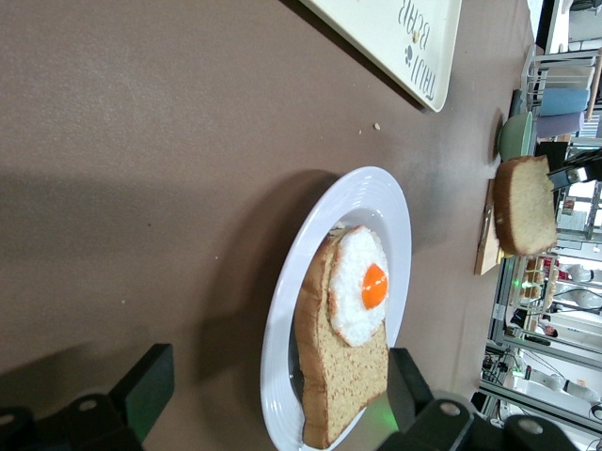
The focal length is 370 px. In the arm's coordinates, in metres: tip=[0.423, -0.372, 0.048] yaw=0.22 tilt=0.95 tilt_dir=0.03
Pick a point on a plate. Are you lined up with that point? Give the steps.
Plate: at (367, 197)
Spot straight below the gripper: (197, 329)
Error right in the image: about 0.134 m
Error up in the image: about 0.056 m
Image right, in the arm's axes = (cos(yaw), sin(yaw)) = (cos(0.22), sin(0.22)) = (0.976, 0.218)
Image up, in the arm's axes = (-sin(yaw), cos(yaw)) = (-0.218, 0.976)
Move = error right * image right + error up * image up = 0.134 * (0.976, 0.218) + 0.056 * (-0.218, 0.976) = (0.119, 0.084) m
Goal = tip + move = (0.423, -0.372) + (0.119, 0.084) = (0.542, -0.288) m
Length of the move = sqrt(0.119^2 + 0.084^2) = 0.146 m
Lined up (within 0.02 m)? 0.146 >= 0.02, so no
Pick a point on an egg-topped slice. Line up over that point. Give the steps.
Egg-topped slice: at (358, 288)
Spot straight below the gripper: (197, 329)
Error right in the image: about 0.113 m
Error up in the image: about -0.007 m (as if seen from straight overhead; perspective puts the point's pixel above the landing spot)
Image right, in the arm's axes = (cos(yaw), sin(yaw)) = (cos(0.22), sin(0.22)) = (0.976, 0.218)
Image up, in the arm's axes = (-sin(yaw), cos(yaw)) = (-0.218, 0.976)
Move = error right * image right + error up * image up = 0.113 * (0.976, 0.218) + (-0.007) * (-0.218, 0.976) = (0.112, 0.018) m
Goal = tip + move = (0.423, -0.372) + (0.112, 0.018) = (0.535, -0.354) m
Length of the move = sqrt(0.112^2 + 0.018^2) = 0.113 m
Lined up before moving (within 0.02 m)? 0.113 >= 0.02, so no
